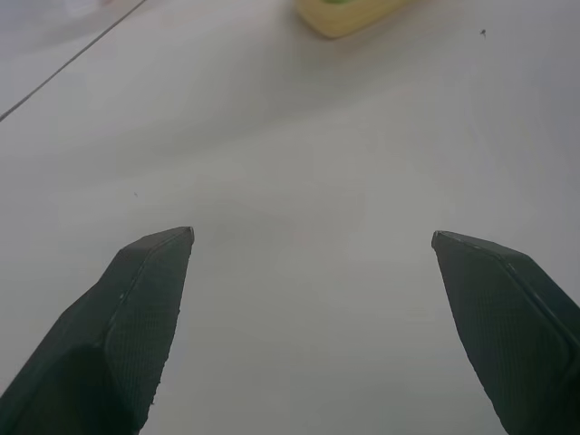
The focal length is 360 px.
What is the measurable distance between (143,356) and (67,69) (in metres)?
0.38

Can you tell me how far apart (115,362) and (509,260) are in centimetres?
7.7

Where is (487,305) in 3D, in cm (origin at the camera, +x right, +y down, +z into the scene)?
(4.1, 1.8, 7.4)

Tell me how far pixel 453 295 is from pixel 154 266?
0.07 m

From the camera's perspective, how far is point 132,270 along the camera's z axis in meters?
0.07

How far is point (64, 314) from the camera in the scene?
6.1 cm

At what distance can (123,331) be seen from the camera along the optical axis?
61mm

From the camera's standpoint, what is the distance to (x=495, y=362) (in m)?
0.07

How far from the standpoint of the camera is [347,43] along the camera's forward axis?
10.02 inches

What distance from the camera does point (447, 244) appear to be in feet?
0.31

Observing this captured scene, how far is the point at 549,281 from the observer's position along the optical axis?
67mm

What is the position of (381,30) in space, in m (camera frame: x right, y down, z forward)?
(0.065, -0.134, 0.252)

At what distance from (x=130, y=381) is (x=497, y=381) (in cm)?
7.0

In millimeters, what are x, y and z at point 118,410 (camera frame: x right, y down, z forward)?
(-30, 33, 61)

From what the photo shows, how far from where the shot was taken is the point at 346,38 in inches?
10.11

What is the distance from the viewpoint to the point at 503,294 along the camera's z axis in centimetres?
7.0
